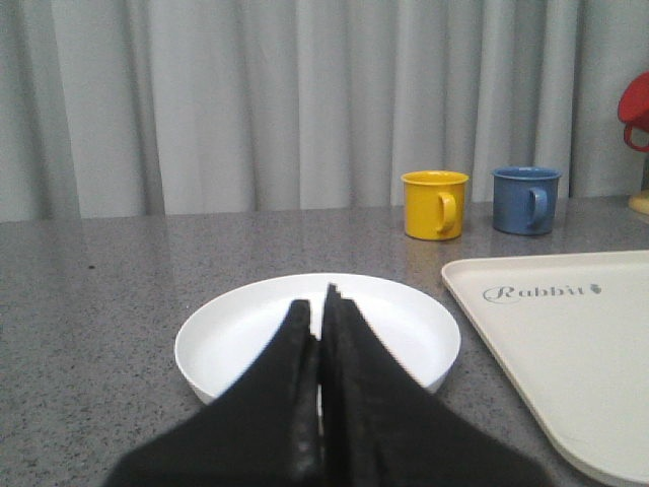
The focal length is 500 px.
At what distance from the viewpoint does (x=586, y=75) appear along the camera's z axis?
694 millimetres

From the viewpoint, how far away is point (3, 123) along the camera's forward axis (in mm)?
684

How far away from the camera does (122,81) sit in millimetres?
680

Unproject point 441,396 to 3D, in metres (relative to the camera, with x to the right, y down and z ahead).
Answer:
(0.067, 0.101, 0.289)

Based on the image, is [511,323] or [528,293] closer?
[511,323]

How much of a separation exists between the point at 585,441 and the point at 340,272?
0.898 ft

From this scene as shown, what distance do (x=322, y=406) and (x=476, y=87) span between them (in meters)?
0.680

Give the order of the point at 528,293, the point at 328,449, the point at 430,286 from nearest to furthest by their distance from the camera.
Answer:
the point at 328,449 < the point at 528,293 < the point at 430,286

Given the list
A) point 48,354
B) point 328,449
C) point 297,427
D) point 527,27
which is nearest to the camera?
point 297,427

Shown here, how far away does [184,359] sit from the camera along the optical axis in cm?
30.7

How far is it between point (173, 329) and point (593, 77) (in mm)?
644

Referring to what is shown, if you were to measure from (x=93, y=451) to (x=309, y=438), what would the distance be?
0.236 meters

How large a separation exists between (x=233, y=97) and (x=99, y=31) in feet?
0.619

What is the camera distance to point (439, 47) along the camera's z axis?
0.690 m

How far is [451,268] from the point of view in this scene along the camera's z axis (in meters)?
0.453

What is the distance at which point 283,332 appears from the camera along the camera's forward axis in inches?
4.07

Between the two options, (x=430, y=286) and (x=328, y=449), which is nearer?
(x=328, y=449)

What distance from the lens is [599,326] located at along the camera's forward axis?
35.6 cm

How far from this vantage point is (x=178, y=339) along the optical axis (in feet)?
1.055

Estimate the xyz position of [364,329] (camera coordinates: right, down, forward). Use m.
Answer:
(0.008, 0.022, 0.101)

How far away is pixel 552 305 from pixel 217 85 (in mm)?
506

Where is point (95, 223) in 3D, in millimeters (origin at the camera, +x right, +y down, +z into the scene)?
(-322, 4, 703)

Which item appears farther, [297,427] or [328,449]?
[328,449]
